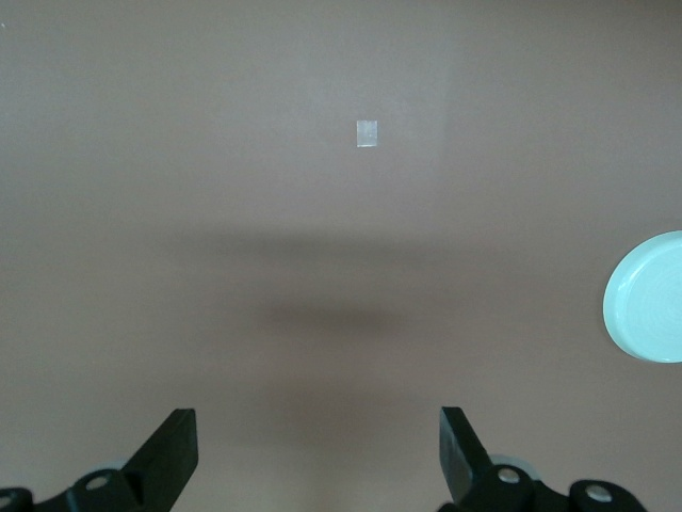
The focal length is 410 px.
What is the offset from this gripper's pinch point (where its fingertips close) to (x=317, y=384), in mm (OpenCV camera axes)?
(-27, 106, 398)

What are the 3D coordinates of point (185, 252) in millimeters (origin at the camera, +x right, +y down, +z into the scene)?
(-200, -11, 520)

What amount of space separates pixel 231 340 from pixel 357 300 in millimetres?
176

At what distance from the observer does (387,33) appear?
1.516ft

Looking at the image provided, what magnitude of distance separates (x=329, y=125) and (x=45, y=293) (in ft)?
1.40

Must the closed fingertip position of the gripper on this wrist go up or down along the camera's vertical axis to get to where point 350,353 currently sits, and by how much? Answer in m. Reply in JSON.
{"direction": "down", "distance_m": 0.062}

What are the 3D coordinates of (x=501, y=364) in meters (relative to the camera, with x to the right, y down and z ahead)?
(0.212, 0.140, 0.557)

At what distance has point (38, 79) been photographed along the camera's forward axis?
0.47 metres

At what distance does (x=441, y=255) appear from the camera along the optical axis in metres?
0.52

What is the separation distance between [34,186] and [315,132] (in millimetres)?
350

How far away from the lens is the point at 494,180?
19.71 inches

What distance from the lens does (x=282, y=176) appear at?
0.50 metres

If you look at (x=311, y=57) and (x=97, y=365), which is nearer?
(x=311, y=57)

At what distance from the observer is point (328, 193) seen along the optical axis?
1.651ft

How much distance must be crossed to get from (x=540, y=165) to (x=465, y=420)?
443 millimetres

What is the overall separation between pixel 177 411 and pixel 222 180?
39.5 centimetres

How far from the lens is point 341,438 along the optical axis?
58.2cm

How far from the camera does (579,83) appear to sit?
0.47m

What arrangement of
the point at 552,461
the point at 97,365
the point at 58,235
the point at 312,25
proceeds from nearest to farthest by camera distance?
the point at 312,25 < the point at 58,235 < the point at 97,365 < the point at 552,461

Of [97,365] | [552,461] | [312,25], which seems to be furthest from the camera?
[552,461]

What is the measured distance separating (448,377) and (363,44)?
43.1cm

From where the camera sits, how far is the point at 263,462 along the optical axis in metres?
0.59

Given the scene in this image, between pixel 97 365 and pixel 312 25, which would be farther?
pixel 97 365

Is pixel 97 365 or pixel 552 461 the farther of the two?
pixel 552 461

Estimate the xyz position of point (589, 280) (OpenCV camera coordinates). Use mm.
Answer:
(318, 25, 531)

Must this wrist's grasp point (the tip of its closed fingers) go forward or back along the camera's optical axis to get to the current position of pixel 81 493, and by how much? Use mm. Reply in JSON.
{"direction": "back", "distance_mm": 65}

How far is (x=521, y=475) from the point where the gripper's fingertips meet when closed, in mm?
83
